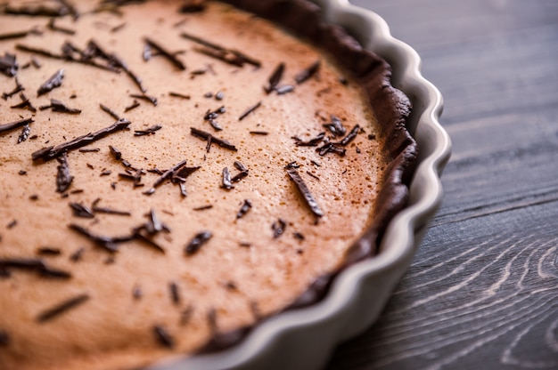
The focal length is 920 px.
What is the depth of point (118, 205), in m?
0.31
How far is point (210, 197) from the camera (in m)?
0.32
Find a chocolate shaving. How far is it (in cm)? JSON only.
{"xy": [78, 141], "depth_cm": 33.7}
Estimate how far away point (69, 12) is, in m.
0.41
